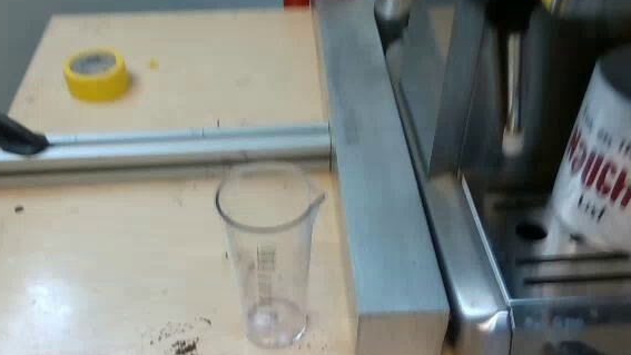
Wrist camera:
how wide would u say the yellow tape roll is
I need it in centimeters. 5.6 cm.
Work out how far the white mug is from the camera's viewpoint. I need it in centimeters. 36.2 cm.
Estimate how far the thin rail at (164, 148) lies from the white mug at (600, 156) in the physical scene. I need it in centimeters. 31.4 cm.
